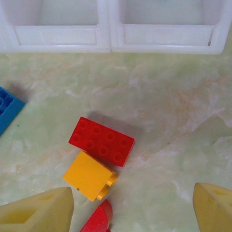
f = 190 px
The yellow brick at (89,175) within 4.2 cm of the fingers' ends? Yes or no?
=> No.
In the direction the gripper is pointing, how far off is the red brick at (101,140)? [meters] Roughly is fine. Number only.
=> 0.10
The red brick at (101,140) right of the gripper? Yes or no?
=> No.
